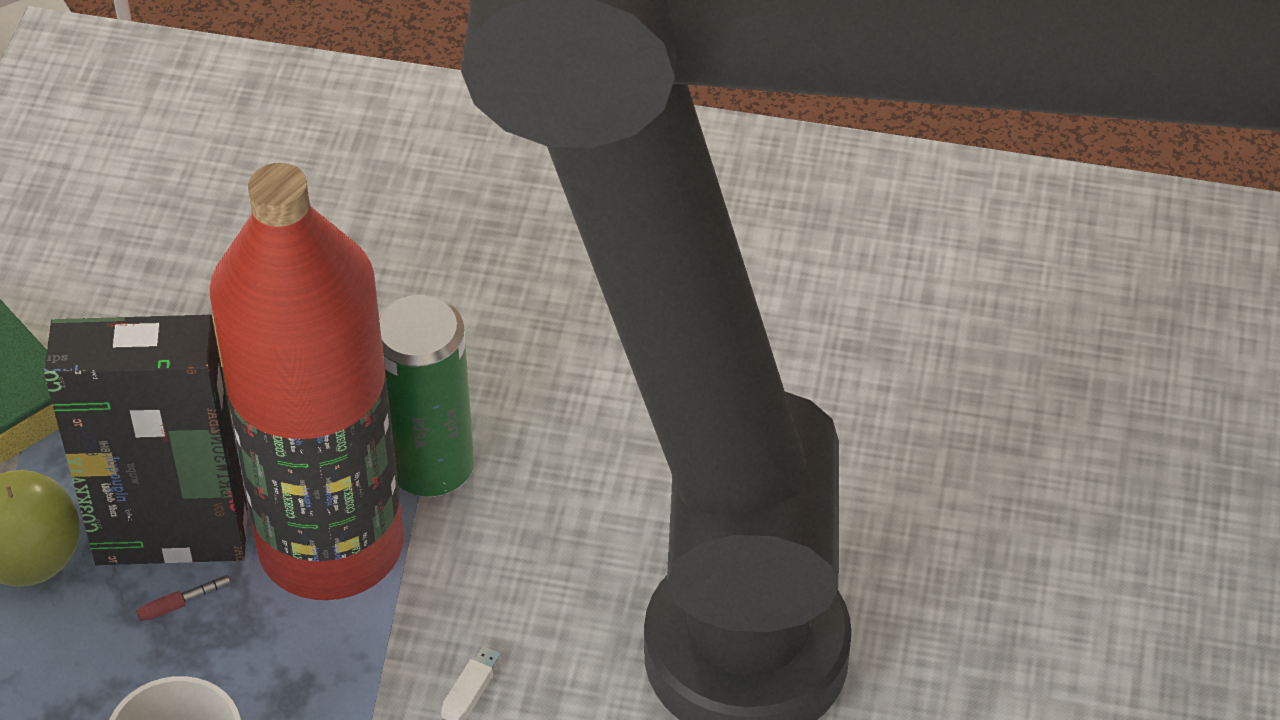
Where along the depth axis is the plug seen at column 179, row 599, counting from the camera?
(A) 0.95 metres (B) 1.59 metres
(B)
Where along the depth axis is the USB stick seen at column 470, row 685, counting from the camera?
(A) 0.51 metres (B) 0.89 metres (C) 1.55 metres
(C)
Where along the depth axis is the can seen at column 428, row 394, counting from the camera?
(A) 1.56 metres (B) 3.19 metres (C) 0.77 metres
(A)
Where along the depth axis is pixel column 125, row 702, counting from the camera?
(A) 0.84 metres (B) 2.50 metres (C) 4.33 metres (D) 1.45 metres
(D)
